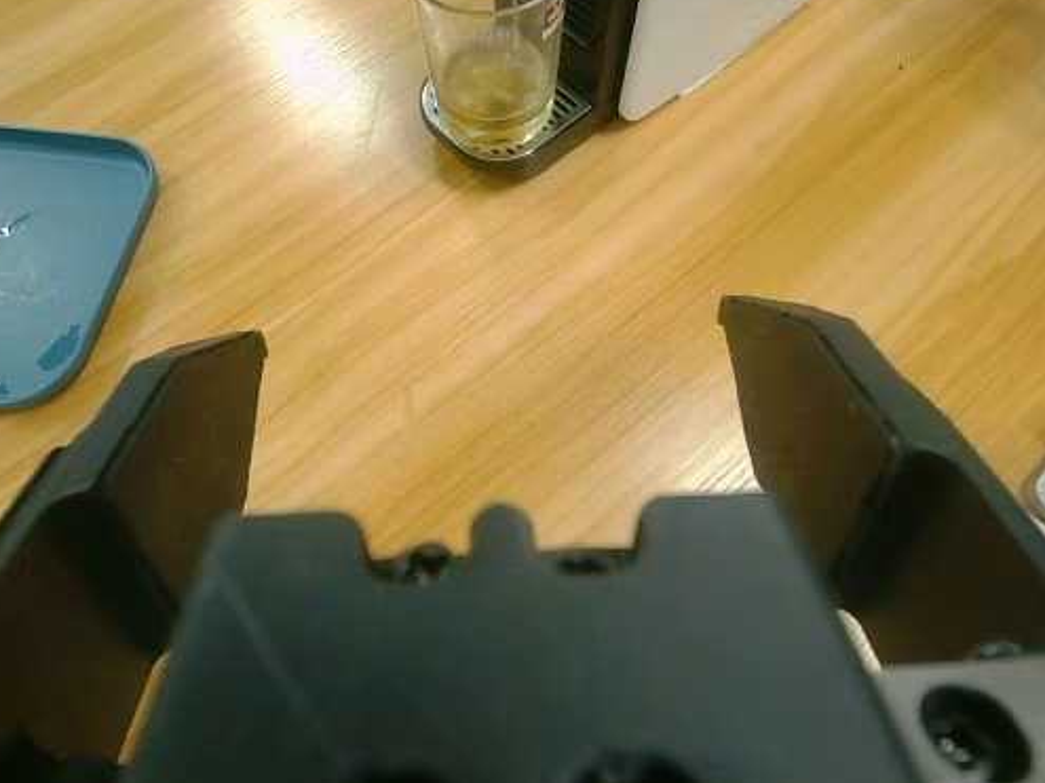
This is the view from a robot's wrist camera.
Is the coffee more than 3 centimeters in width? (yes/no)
Yes.
